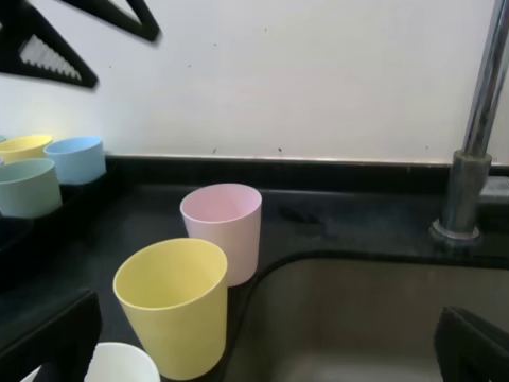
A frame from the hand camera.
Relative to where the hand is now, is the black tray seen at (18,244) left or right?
left
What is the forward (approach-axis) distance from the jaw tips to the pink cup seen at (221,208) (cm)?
about 23.9 cm
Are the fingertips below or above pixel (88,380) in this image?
above
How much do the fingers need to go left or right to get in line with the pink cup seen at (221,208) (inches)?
2.1 in to the left
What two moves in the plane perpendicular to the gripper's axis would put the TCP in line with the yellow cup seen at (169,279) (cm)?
8.1 cm to the left / 11.4 cm down
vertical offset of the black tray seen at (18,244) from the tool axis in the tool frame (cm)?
14.2 cm down
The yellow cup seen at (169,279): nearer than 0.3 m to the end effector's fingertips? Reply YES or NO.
YES
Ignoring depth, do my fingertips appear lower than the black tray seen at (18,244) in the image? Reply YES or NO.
YES
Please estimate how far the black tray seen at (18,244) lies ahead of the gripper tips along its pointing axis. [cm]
about 21.9 cm
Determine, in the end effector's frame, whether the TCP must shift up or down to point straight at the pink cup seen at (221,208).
down
